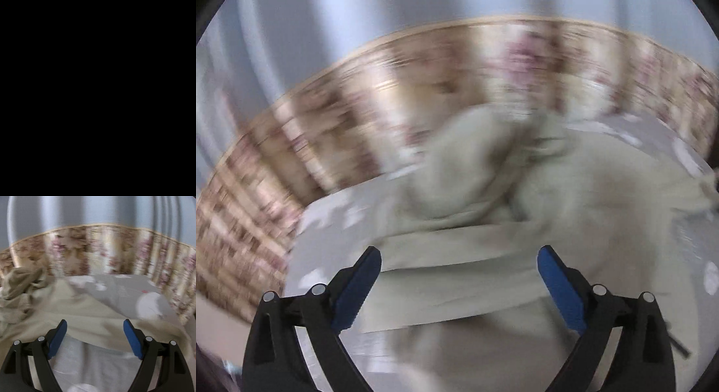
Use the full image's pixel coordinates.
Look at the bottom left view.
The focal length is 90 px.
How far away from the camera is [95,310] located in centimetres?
21.4

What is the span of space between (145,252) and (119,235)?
0.478 ft

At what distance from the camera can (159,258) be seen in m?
0.393

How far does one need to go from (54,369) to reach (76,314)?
137 millimetres

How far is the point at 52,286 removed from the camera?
0.300 m

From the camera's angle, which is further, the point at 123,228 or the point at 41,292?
the point at 123,228

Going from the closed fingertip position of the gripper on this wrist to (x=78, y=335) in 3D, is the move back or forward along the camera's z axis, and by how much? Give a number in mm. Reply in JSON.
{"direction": "forward", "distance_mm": 35}

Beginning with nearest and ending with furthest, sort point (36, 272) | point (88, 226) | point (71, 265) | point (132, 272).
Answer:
point (36, 272) < point (88, 226) < point (71, 265) < point (132, 272)

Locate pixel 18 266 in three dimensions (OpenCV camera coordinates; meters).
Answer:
(-0.435, -0.156, 0.354)

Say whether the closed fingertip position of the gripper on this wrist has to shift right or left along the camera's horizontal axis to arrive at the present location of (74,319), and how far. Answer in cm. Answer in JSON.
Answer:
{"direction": "left", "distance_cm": 4.6}

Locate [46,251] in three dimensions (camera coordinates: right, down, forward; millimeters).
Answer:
(-291, -245, 427)

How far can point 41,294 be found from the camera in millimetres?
272

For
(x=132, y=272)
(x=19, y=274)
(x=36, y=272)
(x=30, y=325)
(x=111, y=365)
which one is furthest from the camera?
(x=132, y=272)

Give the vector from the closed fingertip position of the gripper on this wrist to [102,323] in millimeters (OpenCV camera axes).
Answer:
(13, 22, 53)

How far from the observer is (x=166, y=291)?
545mm

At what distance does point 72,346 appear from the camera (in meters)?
0.175

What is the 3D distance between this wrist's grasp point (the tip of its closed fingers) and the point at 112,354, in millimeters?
100

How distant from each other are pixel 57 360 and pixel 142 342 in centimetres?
17.5

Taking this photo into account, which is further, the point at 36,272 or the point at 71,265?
the point at 71,265

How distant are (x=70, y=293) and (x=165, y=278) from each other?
55.2cm

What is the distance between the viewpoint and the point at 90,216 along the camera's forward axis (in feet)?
1.047

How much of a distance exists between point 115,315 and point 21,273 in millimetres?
376

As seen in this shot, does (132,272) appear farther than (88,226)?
Yes

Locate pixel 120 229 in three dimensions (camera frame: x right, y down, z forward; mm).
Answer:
(99, -281, 323)

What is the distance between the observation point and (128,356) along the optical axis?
155 mm

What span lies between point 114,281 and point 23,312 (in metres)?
0.345

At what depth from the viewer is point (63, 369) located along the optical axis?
0.130 m
